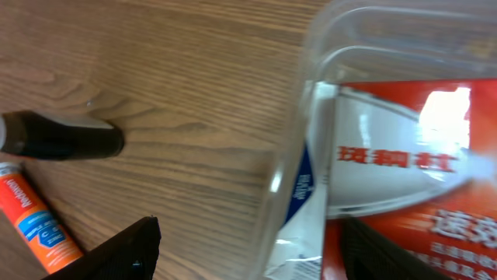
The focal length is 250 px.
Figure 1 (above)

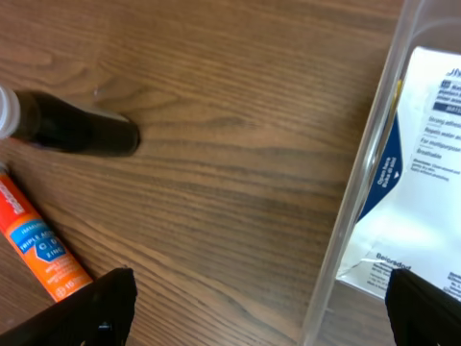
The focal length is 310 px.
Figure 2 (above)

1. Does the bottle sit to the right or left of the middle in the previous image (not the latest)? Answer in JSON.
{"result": "left"}
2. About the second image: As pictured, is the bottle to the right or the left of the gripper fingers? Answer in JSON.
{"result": "left"}
